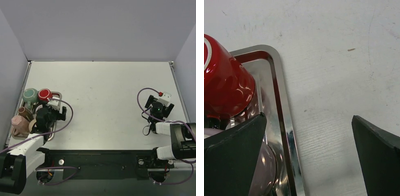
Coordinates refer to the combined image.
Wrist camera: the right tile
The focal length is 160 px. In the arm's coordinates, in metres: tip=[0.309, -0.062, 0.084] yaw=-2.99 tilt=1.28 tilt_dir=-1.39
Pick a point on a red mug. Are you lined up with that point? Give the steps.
Red mug: at (212, 77)
Where the gripper would land, going straight down: (314, 132)
Offset right in the picture ≈ -0.102 m
Offset up in the picture ≈ 0.043 m
Picture right, in the arm's axes = (cos(yaw), sin(yaw)) = (cos(-2.99), sin(-2.99)) = (-0.989, -0.151)
Picture up, in the arm's axes = (-sin(yaw), cos(yaw)) = (0.151, -0.989)
Move = offset right * picture right + offset up * picture up = -0.102 * (-0.989, -0.151) + 0.043 * (0.151, -0.989) = (0.107, -0.027) m
Goal = tip + move = (0.309, -0.062) + (0.107, -0.027) = (0.416, -0.089) m
Length of the move = sqrt(0.107^2 + (-0.027)^2) = 0.110 m
Lined up (within 0.02 m)? 0.110 >= 0.02, so no
